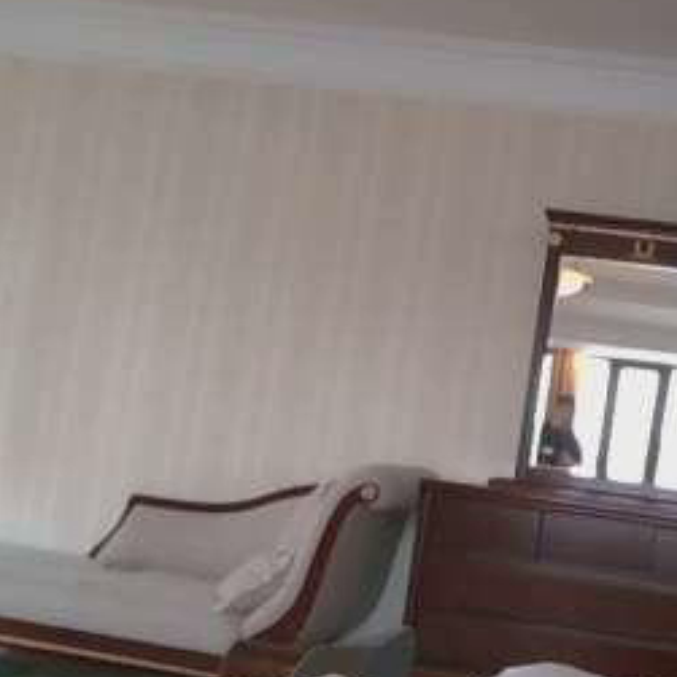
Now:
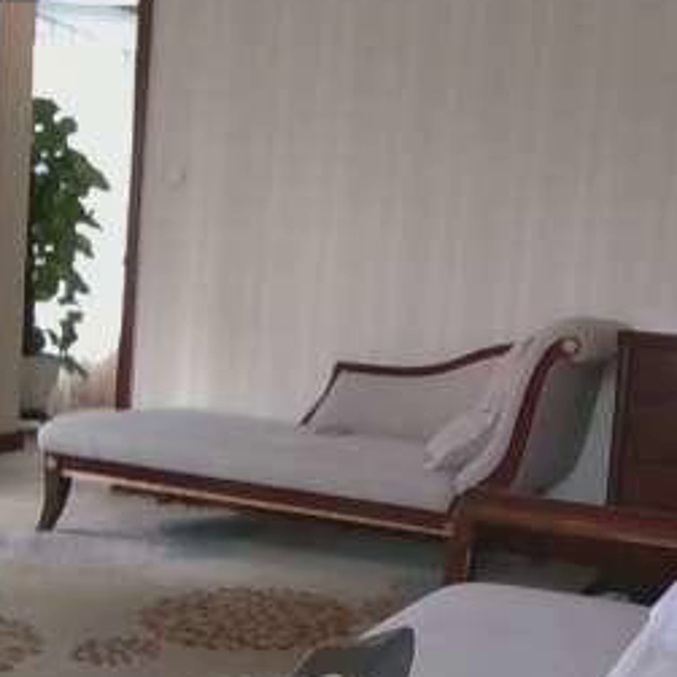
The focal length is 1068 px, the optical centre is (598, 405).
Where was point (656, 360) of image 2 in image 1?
[458, 509]
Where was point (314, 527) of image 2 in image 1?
[91, 667]
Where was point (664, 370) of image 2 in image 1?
[465, 520]
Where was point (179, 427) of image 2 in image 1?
out of view
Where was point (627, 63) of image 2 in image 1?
[447, 220]
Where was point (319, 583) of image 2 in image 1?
out of view
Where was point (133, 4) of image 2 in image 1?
out of view
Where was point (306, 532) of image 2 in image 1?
[81, 673]
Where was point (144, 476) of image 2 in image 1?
out of view
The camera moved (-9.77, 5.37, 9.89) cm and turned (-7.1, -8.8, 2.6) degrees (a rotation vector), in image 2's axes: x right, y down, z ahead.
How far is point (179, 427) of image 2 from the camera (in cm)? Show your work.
In image 1: out of view, so can't triangulate
Depth ≈ 356.7 cm
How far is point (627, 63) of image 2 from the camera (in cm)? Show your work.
In image 1: (447, 220)
Lens distortion: small
Corrected for the turn = (447, 220) rotated by (7.1, 8.8, -2.6) degrees = (599, 86)
Parallax in x = 599 - 627 = -28 px
Pixels from centre = 599 - 598 = 1 px
Depth = (focal length × move right - pixels from centre × move ahead) / parallax = (1068 × (-9.77) - 1 × 9.89) / (-28) = (-10434.36 - 9.89) / (-28) = -10444.25 / (-28) = 373.0 cm
